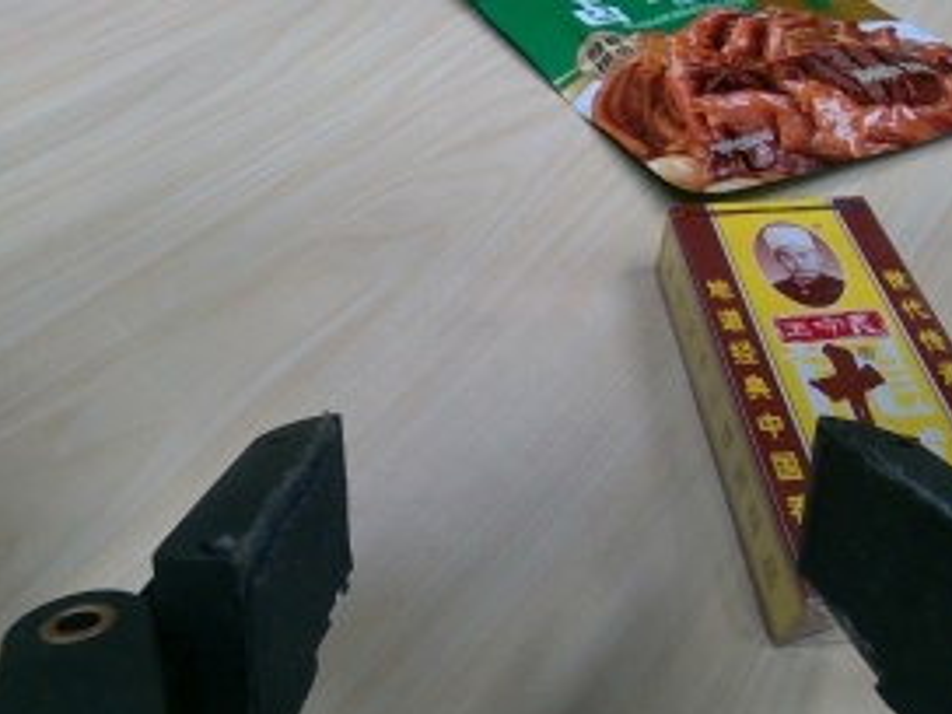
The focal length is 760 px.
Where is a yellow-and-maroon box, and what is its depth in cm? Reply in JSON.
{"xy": [813, 337], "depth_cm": 18.4}
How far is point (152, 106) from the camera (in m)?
0.279
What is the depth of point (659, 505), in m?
0.182
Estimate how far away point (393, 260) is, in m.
0.232
